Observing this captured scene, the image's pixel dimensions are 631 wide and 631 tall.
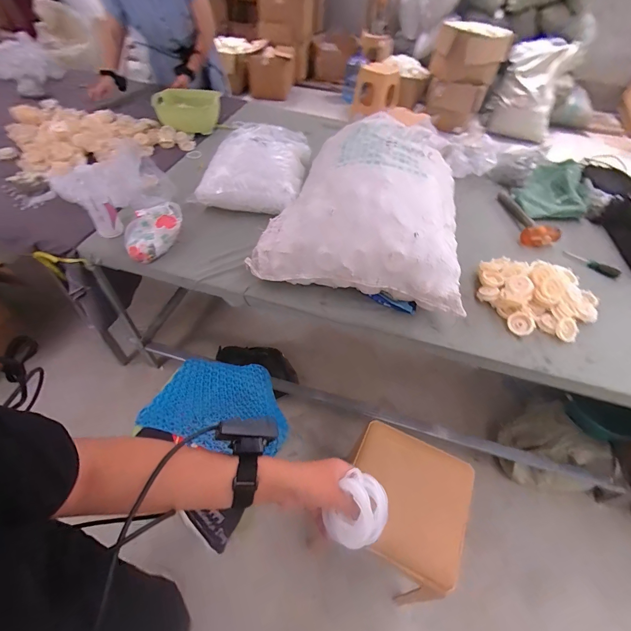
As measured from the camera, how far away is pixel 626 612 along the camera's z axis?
1129 mm

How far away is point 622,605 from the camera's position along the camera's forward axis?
114.4 centimetres

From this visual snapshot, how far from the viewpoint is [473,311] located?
0.87 m

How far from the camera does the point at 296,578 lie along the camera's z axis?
1.10m

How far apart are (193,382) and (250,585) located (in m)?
0.74

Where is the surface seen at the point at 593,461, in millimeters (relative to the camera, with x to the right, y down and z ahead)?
(946, 499, 1135)

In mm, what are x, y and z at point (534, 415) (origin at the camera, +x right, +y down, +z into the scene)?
(850, 390, 1293)

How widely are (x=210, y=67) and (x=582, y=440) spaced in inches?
85.99

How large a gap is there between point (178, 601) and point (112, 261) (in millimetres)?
821

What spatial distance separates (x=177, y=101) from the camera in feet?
4.66

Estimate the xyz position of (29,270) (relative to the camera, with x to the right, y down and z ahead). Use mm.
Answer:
(-1236, -193, 1438)

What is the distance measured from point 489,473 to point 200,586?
1.08 meters

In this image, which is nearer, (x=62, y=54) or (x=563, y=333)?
(x=563, y=333)

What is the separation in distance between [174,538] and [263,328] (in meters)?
0.82

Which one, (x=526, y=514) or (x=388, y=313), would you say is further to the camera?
(x=526, y=514)

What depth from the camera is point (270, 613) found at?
3.497 feet

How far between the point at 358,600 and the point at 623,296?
1.21 metres

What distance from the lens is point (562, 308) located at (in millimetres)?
841

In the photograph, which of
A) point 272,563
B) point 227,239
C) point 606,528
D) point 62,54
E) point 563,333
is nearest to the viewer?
point 563,333

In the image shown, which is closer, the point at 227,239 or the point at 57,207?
the point at 227,239

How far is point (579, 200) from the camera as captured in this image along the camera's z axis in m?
1.17

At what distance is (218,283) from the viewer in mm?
903

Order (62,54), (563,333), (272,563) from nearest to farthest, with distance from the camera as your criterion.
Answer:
(563,333) < (272,563) < (62,54)
